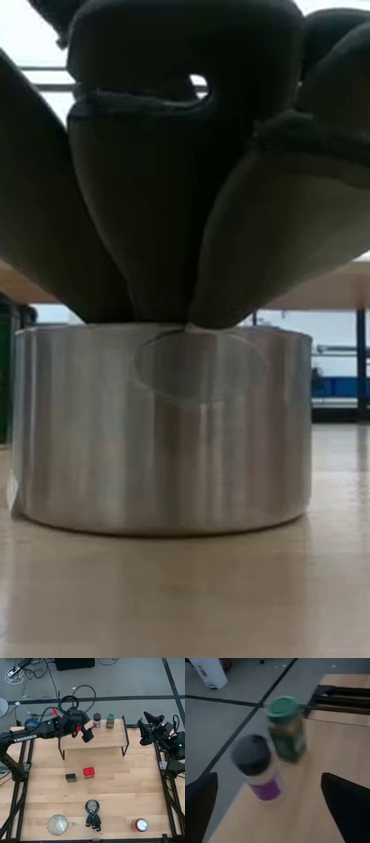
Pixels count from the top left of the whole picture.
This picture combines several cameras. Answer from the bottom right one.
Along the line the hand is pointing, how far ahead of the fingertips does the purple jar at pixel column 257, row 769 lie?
Approximately 6.5 cm
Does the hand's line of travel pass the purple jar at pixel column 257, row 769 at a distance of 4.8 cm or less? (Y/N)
Y
